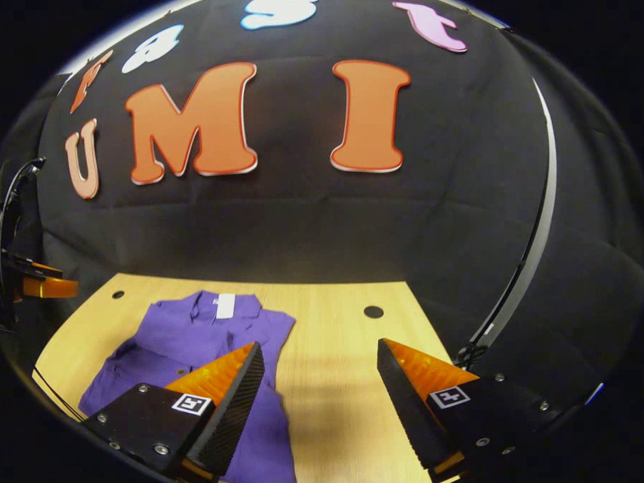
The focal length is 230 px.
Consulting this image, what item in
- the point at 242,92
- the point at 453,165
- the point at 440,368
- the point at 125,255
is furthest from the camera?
the point at 125,255

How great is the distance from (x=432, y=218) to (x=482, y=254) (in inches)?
10.05

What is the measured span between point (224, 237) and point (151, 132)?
1.203ft

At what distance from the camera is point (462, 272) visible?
2.125ft

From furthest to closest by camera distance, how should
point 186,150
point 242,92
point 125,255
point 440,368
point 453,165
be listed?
point 125,255, point 453,165, point 186,150, point 242,92, point 440,368

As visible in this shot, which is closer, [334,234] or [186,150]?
[186,150]

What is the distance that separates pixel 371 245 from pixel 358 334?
0.265 meters

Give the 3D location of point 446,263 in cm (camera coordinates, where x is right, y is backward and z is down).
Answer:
(39.2, -63.9, 7.5)

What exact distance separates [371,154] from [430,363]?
1.489 ft

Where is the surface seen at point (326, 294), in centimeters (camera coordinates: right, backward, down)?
(1.6, -65.9, 17.7)

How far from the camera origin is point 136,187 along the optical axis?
43.7cm

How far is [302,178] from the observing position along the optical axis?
18.72 inches

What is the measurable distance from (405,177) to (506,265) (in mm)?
552

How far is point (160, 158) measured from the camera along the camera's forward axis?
39.8cm

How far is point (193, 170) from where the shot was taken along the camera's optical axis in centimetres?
43.3

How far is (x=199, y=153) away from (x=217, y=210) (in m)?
0.165

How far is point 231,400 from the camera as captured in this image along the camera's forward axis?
0.226 ft

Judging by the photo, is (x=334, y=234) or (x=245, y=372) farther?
(x=334, y=234)

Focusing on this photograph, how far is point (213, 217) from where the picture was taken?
1.699 feet

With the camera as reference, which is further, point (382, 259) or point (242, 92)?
point (382, 259)

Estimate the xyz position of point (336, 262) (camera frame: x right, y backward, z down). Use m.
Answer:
(0.043, -0.641, 0.068)

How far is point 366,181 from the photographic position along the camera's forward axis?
48.8cm

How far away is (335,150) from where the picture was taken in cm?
44.0
